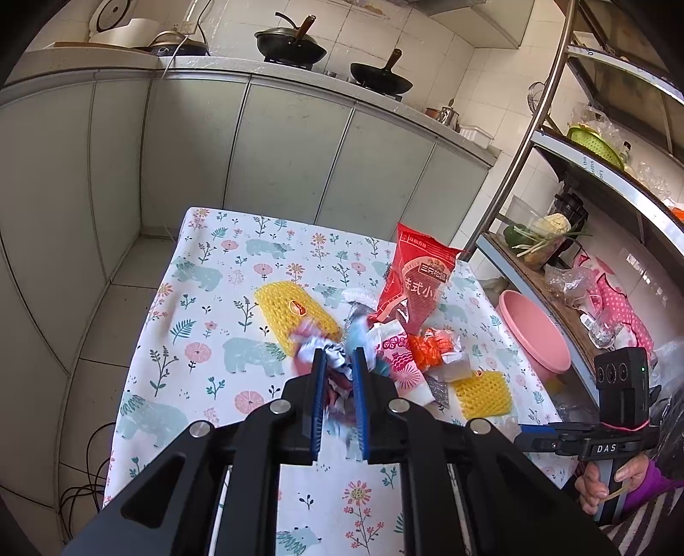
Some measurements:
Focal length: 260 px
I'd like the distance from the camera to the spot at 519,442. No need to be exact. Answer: 17 cm
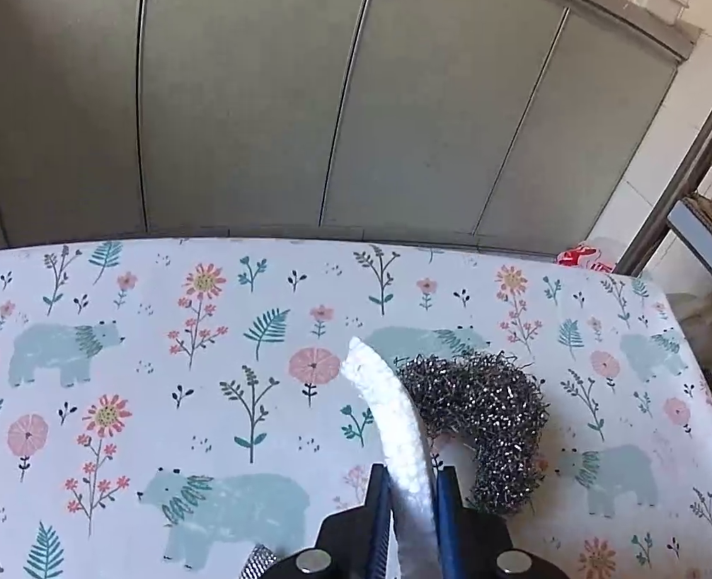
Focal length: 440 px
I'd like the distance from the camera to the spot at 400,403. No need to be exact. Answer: 12 cm
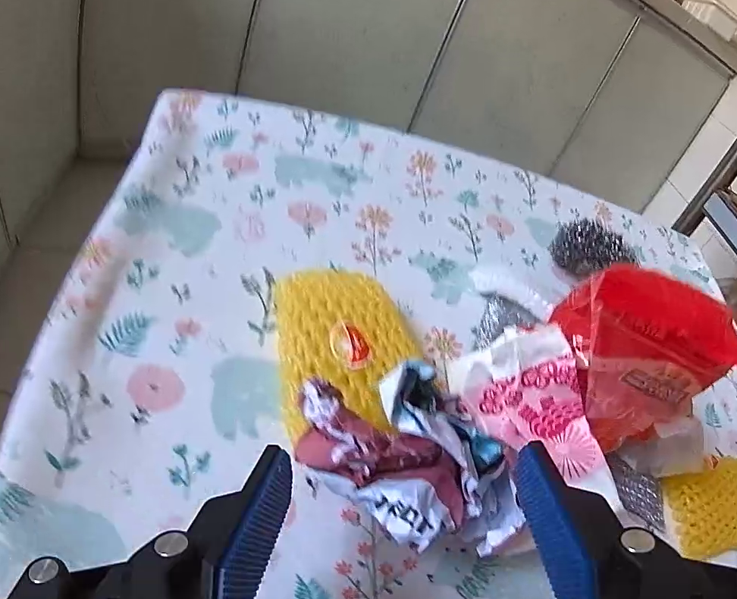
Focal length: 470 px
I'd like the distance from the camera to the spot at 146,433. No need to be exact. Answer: 15 cm
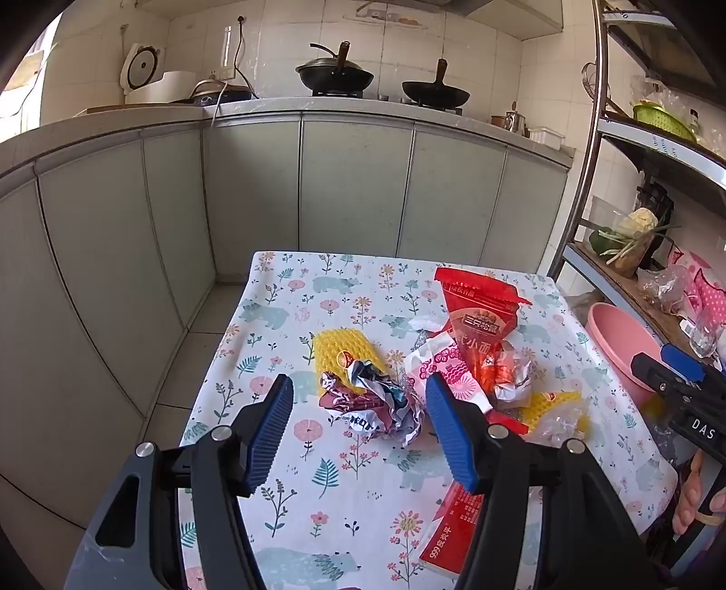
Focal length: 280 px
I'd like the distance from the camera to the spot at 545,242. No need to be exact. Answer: 113 cm
